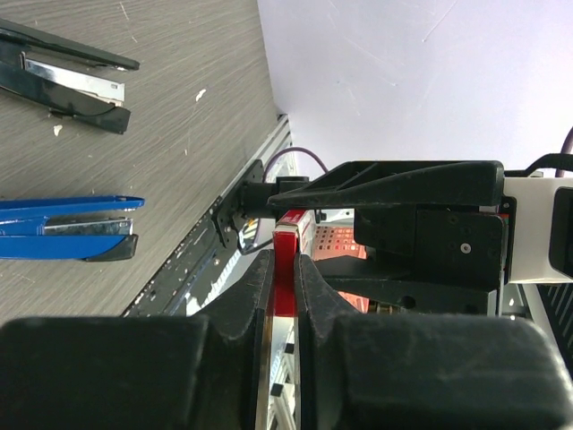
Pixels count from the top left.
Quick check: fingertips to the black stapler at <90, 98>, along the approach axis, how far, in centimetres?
18.0 cm
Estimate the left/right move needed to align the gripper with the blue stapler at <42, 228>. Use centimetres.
18.0 cm to the left
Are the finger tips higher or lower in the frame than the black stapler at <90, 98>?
lower
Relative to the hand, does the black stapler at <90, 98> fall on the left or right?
left
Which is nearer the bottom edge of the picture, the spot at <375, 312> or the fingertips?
the spot at <375, 312>
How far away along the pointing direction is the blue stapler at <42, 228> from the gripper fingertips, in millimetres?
75 mm
